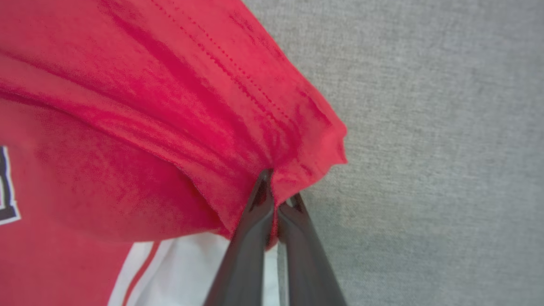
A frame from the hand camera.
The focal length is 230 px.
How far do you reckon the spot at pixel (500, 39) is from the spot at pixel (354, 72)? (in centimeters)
6.6 centimetres.

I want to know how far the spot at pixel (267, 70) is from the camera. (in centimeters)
9.5 centimetres.

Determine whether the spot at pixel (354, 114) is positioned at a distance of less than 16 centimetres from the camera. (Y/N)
Y.

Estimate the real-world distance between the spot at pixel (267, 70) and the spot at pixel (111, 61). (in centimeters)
6.6 centimetres.

